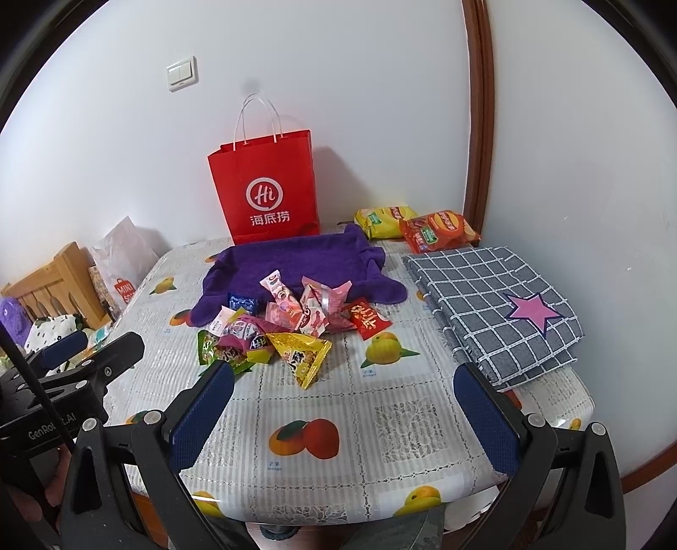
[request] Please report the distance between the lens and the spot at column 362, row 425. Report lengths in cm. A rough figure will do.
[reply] 28 centimetres
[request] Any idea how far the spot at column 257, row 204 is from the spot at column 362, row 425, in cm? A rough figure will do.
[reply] 51 centimetres
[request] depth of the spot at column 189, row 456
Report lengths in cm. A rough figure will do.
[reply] 6 centimetres
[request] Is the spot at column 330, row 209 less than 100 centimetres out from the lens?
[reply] Yes
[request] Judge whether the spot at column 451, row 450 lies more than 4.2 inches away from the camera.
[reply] Yes
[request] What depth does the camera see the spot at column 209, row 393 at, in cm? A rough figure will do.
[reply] 8 centimetres
